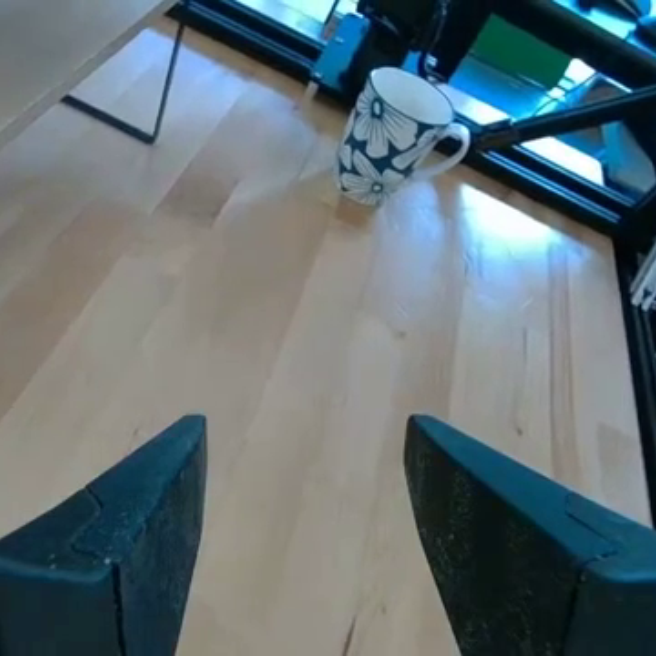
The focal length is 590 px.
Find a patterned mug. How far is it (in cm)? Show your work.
Pixel: (403, 112)
Opposite edges: (372, 205), (432, 84)
Size in pixels = sqrt((432 - 372)^2 + (205 - 84)^2) = 135 px
Real size: about 12.5 cm
Depth = focal length * real size / size in pixels = 590 * 12.5 / 135 = 54.6 cm
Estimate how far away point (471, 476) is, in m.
0.080
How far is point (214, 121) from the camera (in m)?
0.602
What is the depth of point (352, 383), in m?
0.457
